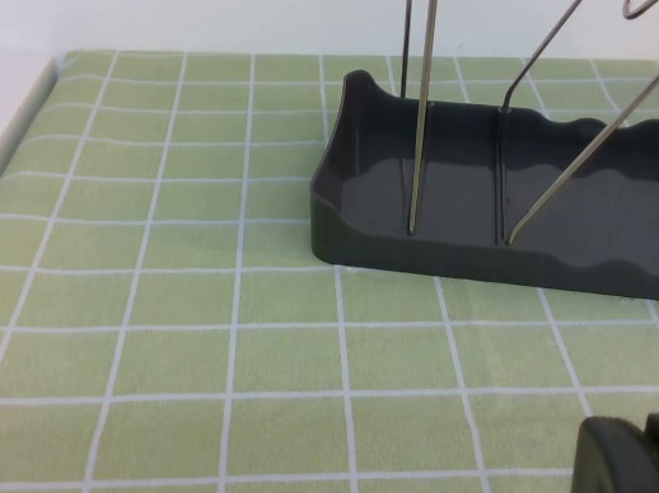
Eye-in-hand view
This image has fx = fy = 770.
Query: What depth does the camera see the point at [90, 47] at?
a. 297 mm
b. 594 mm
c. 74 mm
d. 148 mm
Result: b
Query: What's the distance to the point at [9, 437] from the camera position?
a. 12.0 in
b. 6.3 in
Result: a
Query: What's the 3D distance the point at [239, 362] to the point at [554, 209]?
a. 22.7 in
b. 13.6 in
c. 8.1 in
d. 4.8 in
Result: c
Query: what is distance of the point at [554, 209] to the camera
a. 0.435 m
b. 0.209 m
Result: a
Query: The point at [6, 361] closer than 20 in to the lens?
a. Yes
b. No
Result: a
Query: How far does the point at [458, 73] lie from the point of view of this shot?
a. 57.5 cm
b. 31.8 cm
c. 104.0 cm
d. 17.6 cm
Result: a
